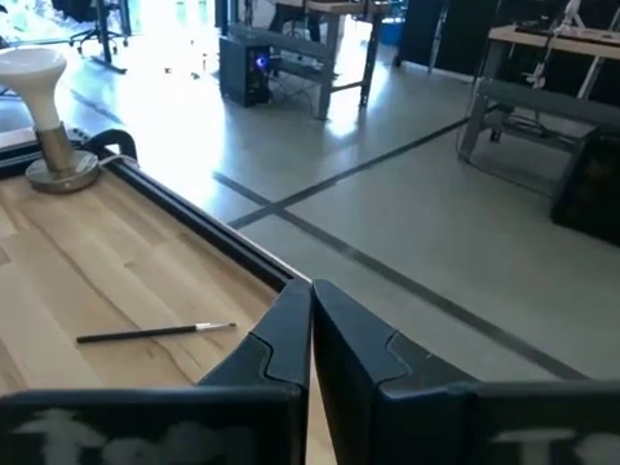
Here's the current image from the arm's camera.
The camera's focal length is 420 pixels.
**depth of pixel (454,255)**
1.98 m.

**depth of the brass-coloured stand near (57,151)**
0.55 m.

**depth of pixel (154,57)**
4.34 m.

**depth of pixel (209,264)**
0.46 m.

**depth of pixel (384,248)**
1.98 m.

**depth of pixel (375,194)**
2.39 m.

